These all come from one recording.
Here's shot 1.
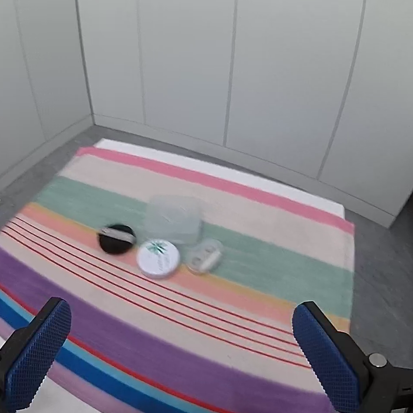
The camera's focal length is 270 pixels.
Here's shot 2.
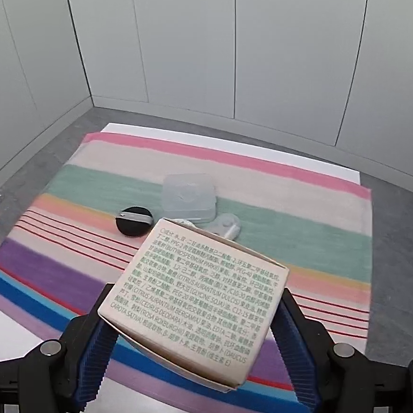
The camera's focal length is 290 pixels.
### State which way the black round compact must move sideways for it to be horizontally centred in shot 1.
right

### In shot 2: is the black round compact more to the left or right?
left

